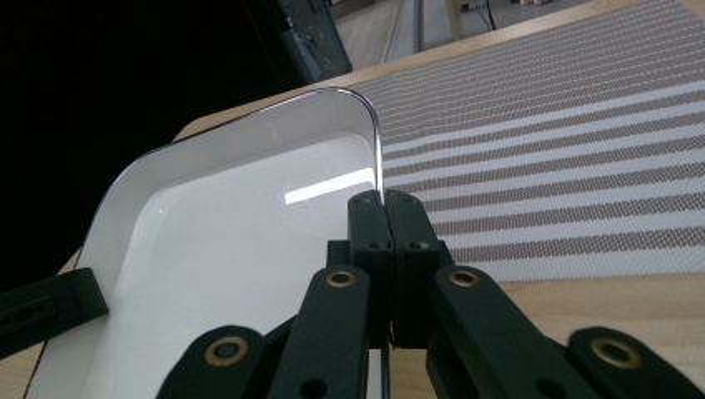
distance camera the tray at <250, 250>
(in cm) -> Approximately 17.1 centimeters.
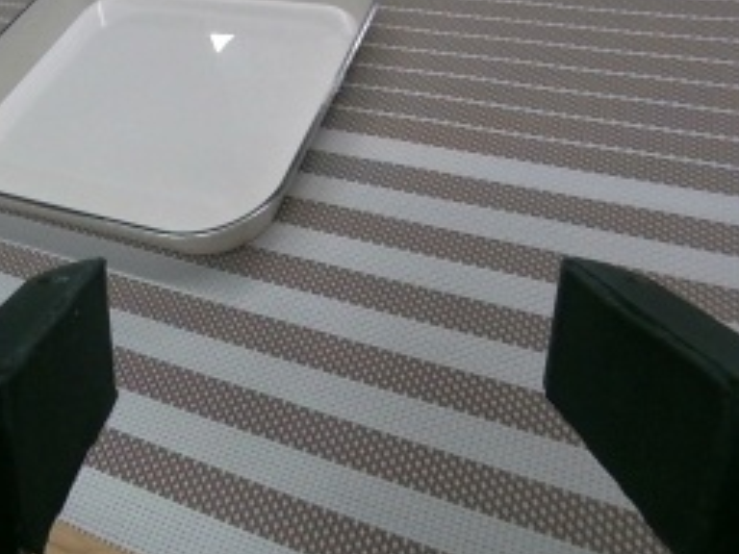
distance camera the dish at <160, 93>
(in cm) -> Approximately 24.1 centimeters.
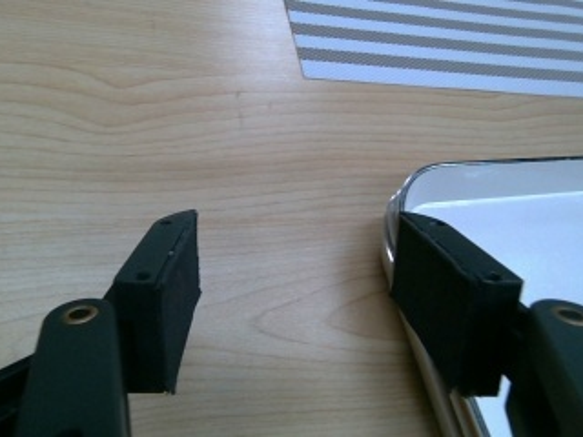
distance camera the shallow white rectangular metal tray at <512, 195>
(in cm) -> Approximately 19.1 centimeters.
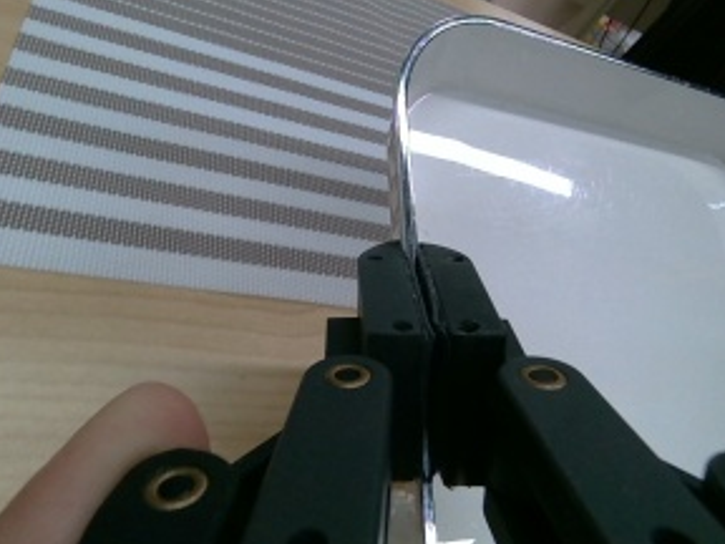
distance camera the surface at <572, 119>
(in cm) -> Approximately 18.1 centimeters.
